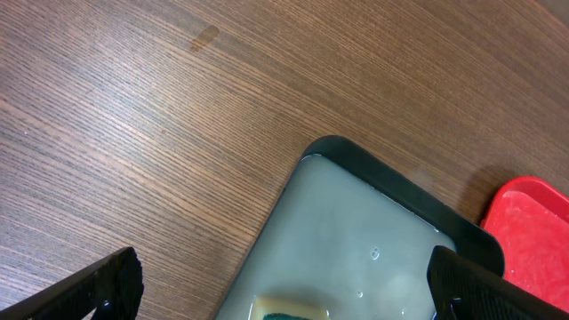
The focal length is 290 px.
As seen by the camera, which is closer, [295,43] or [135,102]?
[135,102]

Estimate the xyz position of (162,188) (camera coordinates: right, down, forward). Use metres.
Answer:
(-0.088, 0.020, 0.208)

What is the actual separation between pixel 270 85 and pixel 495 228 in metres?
0.252

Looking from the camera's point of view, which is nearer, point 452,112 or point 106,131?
point 106,131

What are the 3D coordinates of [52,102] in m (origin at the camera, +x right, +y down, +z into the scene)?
(-0.159, -0.040, 0.196)

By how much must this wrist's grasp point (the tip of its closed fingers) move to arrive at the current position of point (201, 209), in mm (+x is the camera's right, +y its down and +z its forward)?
(-61, 2, 117)

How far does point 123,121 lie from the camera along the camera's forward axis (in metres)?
0.206

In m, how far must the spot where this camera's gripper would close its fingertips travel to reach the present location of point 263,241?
0.126

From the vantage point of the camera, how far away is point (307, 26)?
9.83 inches

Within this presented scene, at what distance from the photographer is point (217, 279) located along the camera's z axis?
21.0 centimetres

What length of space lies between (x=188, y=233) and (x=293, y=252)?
80 millimetres

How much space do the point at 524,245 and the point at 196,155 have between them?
0.320m

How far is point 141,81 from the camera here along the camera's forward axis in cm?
21.2

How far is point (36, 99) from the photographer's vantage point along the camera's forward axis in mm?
194

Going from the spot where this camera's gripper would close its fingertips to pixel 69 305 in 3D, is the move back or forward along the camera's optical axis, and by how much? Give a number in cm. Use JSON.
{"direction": "back", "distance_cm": 3.0}

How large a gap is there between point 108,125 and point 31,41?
76mm

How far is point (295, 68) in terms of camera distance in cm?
24.3

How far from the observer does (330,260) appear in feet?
0.754

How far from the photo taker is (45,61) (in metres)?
0.198

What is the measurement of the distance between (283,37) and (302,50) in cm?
1.9

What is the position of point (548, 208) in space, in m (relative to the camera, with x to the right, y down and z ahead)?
(0.268, 0.049, 0.291)

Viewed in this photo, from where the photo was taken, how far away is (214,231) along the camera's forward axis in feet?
0.700

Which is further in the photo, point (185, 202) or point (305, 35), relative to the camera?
point (305, 35)

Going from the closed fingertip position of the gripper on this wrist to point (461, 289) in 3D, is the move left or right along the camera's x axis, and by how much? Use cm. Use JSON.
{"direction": "right", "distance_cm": 4.9}

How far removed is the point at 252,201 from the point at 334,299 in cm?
10.1
